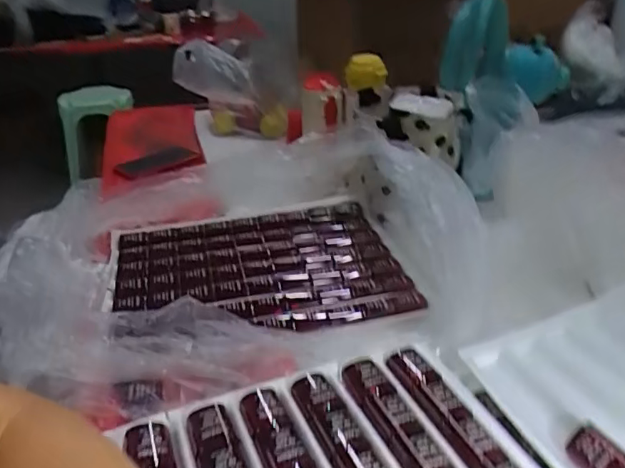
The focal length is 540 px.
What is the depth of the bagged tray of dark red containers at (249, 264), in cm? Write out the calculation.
Opposite edges: (109, 308), (401, 266)
Physical size: about 39.8 cm
Size in pixels = sqrt((401 - 109)^2 + (308 - 266)^2) = 295 px
Depth = focal length * physical size / size in pixels = 540 * 39.8 / 295 = 72.9 cm
